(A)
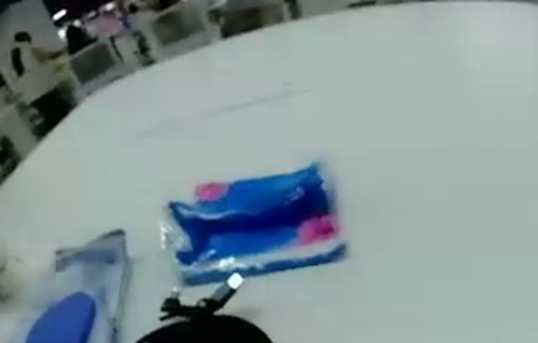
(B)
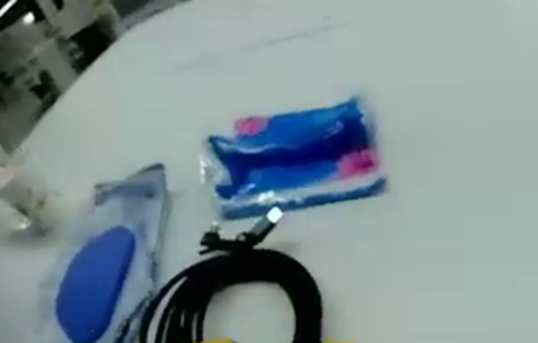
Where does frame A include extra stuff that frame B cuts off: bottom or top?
top
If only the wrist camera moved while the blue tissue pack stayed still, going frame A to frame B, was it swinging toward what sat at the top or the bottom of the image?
the bottom
